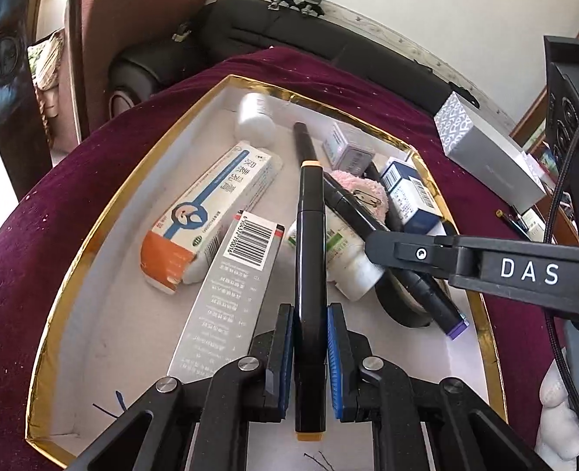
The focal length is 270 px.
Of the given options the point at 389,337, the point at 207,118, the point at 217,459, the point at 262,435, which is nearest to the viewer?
the point at 217,459

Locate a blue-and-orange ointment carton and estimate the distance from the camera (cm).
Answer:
(210, 208), 14.1 cm

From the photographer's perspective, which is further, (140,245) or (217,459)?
(140,245)

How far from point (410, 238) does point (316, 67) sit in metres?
0.558

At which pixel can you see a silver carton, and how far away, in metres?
(227, 290), 0.107 metres

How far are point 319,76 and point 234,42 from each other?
1059mm

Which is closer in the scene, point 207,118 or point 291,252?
point 291,252

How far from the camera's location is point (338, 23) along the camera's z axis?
1.206 m

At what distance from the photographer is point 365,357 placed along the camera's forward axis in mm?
81

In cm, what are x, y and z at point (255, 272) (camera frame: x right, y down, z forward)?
(-1.5, 1.6, 11.7)

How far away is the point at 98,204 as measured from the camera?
0.132m

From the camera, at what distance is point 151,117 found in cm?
19.5

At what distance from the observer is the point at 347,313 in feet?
0.501

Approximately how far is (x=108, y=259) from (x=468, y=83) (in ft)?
6.521

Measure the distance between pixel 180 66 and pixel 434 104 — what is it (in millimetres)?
1371

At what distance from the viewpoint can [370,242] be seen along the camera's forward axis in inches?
5.55

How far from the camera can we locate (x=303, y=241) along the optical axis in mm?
125

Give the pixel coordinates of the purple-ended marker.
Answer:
(436, 303)

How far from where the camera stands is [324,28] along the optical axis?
1116 millimetres

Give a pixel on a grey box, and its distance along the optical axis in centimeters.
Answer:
[489, 155], 41.2 centimeters

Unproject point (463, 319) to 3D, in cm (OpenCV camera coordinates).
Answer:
(9.0, 4.3, 11.2)
